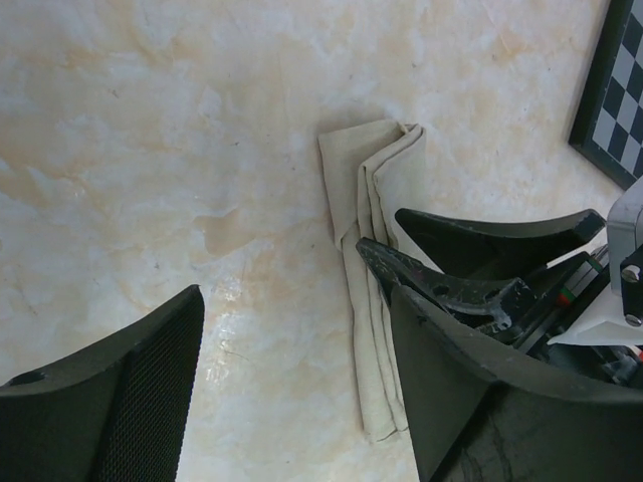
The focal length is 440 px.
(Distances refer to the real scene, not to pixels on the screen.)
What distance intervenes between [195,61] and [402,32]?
0.168 meters

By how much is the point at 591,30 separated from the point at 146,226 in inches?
19.73

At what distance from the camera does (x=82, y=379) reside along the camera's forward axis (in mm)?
69

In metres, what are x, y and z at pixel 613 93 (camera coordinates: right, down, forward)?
(0.312, -0.158, 0.478)

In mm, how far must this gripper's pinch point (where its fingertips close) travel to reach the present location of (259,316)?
156

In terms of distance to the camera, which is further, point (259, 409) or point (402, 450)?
point (402, 450)

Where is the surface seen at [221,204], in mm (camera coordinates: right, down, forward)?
(-63, -23, 271)

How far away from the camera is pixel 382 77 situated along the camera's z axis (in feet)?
1.077

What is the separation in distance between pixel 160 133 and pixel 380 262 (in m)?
0.152

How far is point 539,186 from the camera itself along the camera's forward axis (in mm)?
462

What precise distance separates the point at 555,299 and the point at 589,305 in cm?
1.5

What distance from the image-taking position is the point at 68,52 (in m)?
0.213

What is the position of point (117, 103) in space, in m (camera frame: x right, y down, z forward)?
(-0.111, -0.075, 0.229)

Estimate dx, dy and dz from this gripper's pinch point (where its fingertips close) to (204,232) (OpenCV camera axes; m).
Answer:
(-0.065, -0.025, 0.118)

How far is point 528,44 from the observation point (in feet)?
1.377

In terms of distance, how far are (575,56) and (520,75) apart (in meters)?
0.095

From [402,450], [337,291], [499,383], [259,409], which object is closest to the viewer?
[499,383]

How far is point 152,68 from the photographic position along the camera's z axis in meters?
0.237

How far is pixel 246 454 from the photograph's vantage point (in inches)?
12.09

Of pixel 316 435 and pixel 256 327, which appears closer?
pixel 256 327

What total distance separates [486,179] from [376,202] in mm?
163

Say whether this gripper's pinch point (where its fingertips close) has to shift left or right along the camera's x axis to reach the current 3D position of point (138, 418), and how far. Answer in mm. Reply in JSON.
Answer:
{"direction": "left", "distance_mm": 29}

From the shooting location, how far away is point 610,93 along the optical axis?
47.5cm

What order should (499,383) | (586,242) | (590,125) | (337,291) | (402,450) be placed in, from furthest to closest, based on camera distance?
(590,125) > (402,450) > (337,291) > (586,242) > (499,383)

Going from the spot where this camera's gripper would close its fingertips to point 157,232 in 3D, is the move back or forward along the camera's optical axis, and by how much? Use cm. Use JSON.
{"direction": "forward", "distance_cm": 10.2}

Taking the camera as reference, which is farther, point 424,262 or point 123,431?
point 424,262

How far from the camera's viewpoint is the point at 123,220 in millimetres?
239
